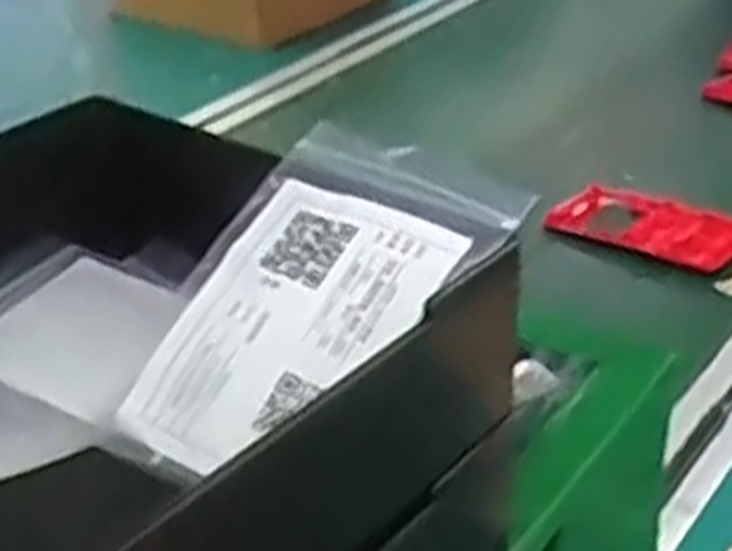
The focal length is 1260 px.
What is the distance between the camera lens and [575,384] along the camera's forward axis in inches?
17.62

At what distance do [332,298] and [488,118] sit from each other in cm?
110.5

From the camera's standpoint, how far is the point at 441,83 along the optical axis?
137.5 centimetres

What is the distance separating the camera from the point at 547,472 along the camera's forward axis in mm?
412

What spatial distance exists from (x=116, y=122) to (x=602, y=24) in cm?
94.6

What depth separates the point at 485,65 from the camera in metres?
1.346

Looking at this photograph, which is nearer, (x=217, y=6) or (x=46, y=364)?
(x=46, y=364)

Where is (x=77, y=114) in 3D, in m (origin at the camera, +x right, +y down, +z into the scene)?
(-0.088, -0.049, 0.396)

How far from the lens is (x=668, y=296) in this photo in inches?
27.92

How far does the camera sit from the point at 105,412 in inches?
12.75

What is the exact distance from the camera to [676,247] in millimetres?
736

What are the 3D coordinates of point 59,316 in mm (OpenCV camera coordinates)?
(-85, 12, 360)

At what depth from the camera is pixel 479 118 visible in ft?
4.575

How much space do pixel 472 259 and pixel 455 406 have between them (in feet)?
0.152

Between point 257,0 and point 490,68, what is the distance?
384 millimetres

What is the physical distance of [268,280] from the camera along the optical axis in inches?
12.57

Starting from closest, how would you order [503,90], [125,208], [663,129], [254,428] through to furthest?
[254,428], [125,208], [663,129], [503,90]

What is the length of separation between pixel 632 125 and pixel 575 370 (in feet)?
2.035

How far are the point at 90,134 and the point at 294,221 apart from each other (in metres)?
0.101

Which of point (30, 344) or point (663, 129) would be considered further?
point (663, 129)

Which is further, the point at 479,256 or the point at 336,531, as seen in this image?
the point at 336,531

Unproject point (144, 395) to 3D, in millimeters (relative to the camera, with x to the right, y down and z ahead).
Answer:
(-54, 30, 315)

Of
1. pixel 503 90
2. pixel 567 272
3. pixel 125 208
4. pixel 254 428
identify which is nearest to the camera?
pixel 254 428
